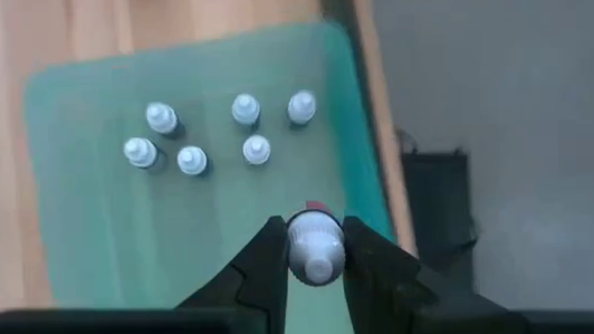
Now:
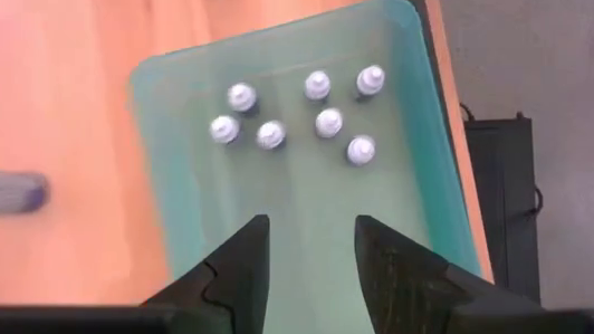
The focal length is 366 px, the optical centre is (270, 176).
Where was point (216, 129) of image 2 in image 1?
[129, 151]
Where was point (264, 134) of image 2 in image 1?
[183, 159]
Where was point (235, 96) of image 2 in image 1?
[152, 116]
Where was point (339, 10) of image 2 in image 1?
[267, 31]
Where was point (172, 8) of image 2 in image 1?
[95, 14]
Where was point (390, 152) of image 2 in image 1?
[321, 181]
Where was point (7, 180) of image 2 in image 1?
out of view
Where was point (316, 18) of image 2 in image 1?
[242, 37]
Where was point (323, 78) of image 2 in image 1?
[250, 102]
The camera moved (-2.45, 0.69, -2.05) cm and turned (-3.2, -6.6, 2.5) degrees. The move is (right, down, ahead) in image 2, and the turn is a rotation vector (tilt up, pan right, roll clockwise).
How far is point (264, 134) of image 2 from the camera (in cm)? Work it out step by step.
Match in image 1: (183, 159)
Lens distortion: small
With the camera's turn undone = (183, 159) rotated by (3.2, 6.6, -2.5) degrees = (225, 142)
Shift in x = 225 - 264 = -39 px
Pixels from centre = 225 - 270 = -45 px
Depth = (focal length * move right - pixels from centre * move ahead) / shift = (366 * (-2.45) - (-45) * (-2.05)) / (-39) = (-896.7 - 92.25) / (-39) = -988.95 / (-39) = 25.4 cm
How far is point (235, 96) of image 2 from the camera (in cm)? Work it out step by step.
Match in image 1: (152, 116)
Lens distortion: small
With the camera's turn undone = (152, 116) rotated by (3.2, 6.6, -2.5) degrees = (193, 101)
Shift in x = 193 - 235 = -42 px
Pixels from centre = 193 - 270 = -77 px
Depth = (focal length * move right - pixels from centre * move ahead) / shift = (366 * (-2.45) - (-77) * (-2.05)) / (-42) = (-896.7 - 157.85) / (-42) = -1054.55 / (-42) = 25.1 cm
